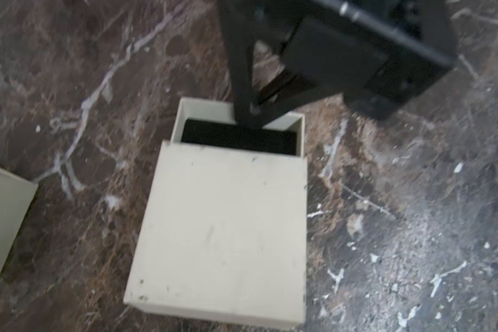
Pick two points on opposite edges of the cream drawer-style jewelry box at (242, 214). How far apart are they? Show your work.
Actual size ≈ 7.7 cm
Edges: (147, 202), (306, 223)
Size in the image = sqrt((306 - 147)^2 + (223 - 202)^2) = 160 px
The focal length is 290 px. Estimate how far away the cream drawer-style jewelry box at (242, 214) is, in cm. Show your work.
Depth = focal length * actual size / size in the image = 290 * 7.7 / 160 = 14.0 cm
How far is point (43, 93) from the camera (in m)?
0.215
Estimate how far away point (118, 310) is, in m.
0.196
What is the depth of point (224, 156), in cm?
15.4
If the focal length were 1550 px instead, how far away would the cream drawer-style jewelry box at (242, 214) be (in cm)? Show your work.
Depth = focal length * actual size / size in the image = 1550 * 7.7 / 160 = 74.6 cm
